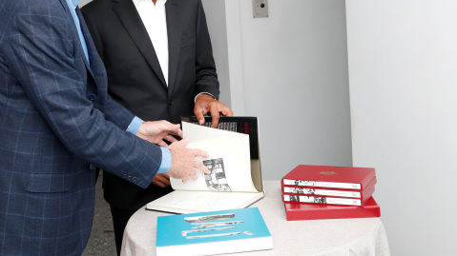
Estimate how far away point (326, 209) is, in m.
1.64
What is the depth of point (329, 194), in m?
1.66
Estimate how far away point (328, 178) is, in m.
1.70
